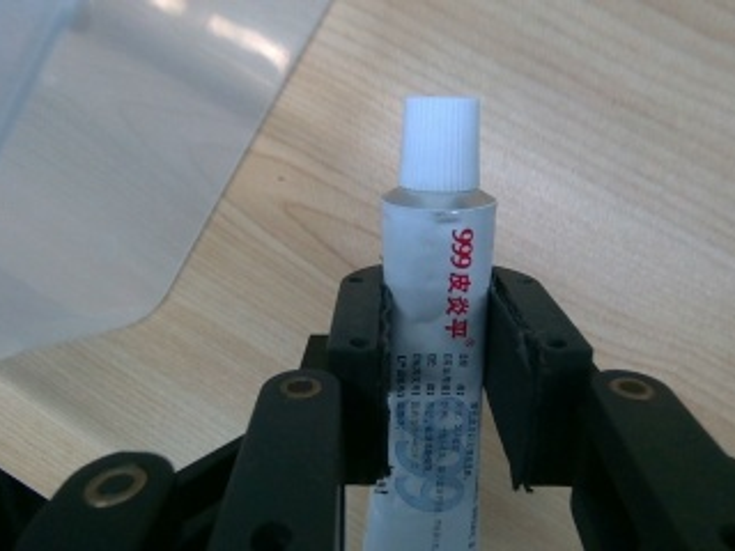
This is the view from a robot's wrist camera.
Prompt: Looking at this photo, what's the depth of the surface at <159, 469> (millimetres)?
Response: Roughly 63 mm.

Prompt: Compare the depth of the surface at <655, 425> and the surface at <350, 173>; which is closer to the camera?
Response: The surface at <655, 425>.

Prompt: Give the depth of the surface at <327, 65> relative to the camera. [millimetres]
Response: Roughly 163 mm.

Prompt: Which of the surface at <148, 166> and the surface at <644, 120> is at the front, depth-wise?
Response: The surface at <644, 120>.

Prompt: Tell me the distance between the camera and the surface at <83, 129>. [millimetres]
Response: Roughly 176 mm.

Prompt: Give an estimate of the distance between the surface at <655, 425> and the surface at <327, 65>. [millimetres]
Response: Roughly 143 mm.

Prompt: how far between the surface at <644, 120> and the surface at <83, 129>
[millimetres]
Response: Roughly 185 mm.

